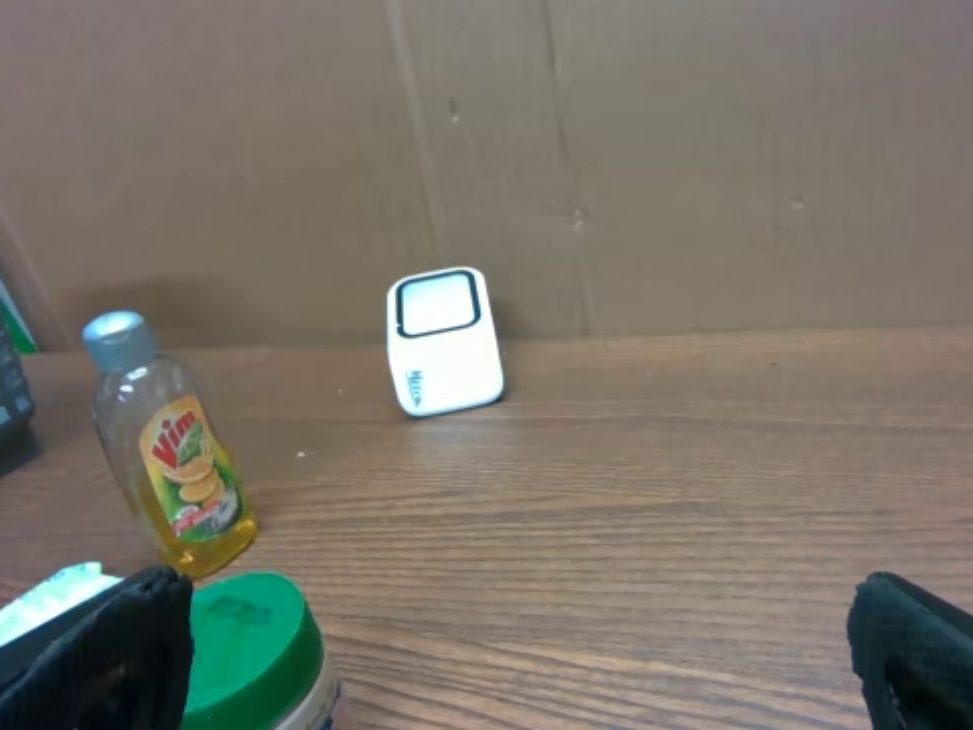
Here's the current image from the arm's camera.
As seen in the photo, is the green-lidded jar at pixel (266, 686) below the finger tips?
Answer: Yes.
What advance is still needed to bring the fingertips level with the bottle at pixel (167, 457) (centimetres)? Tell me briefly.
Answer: About 24.8 centimeters along the axis.
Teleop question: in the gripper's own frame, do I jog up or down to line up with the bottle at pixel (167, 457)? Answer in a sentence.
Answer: The gripper should go down.
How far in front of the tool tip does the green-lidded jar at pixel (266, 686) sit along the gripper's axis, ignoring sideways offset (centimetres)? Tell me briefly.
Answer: Roughly 8.6 centimeters ahead of the tips.
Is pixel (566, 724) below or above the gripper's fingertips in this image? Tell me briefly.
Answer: In the image, pixel (566, 724) is below the gripper's fingertips.
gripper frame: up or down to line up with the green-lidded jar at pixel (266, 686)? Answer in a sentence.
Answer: Go down.
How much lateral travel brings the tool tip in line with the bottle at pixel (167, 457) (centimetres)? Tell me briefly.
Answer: Maybe 21.6 centimeters left.
